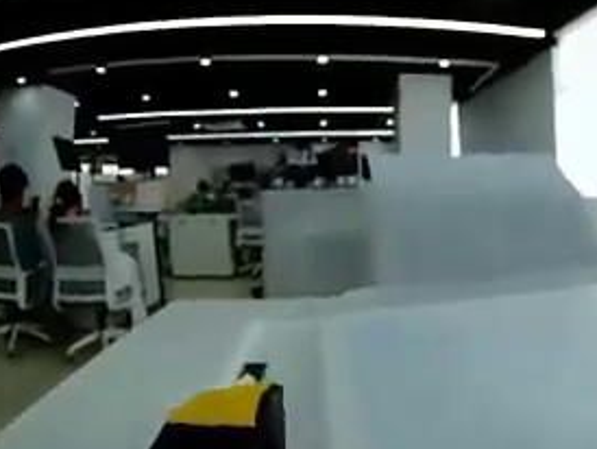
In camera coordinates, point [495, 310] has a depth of 0.30 m.
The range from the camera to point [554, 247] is 0.39 m.
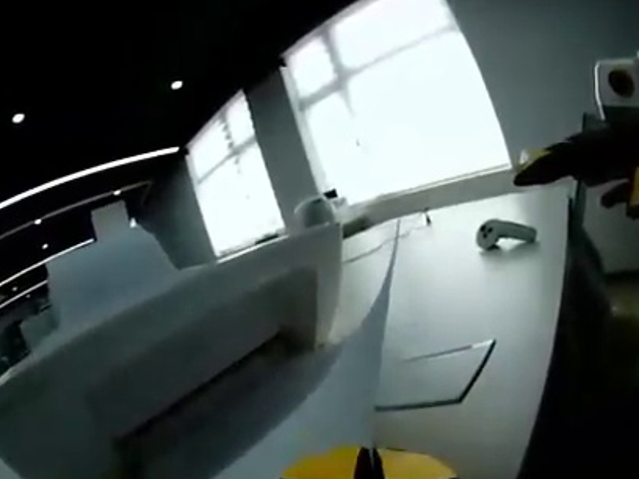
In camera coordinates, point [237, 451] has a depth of 0.21 m.
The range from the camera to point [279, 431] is 0.22 m.
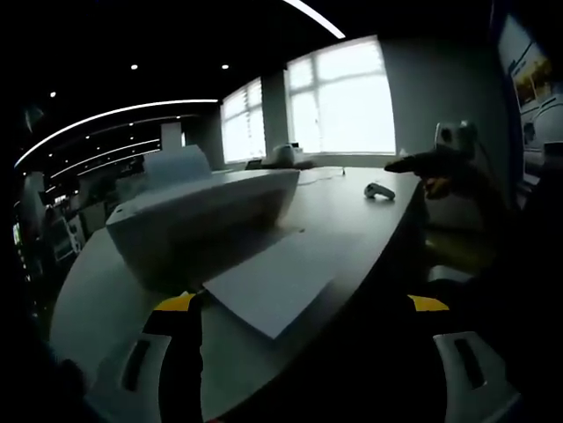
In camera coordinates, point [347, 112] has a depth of 2.34 m.
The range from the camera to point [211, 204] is 0.28 m.
